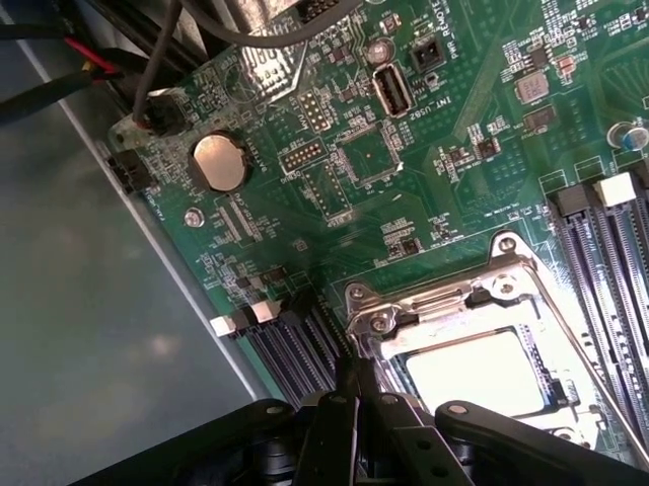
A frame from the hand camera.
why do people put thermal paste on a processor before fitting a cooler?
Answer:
to help heat transfer
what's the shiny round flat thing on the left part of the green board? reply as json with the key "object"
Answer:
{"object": "coin cell battery"}
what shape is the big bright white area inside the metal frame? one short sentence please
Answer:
it's roughly a rectangle.
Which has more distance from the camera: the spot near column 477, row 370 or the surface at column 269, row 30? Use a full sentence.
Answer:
In this photo, of the surface at column 269, row 30 and the spot near column 477, row 370, the more distant one is the spot near column 477, row 370.
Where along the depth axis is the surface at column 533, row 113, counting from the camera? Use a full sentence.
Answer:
The surface at column 533, row 113 appears at a camera distance of 115 mm.
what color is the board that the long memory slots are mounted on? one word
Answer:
green
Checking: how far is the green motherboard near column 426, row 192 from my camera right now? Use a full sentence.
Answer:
Measured from the camera, the green motherboard near column 426, row 192 is 133 mm away.
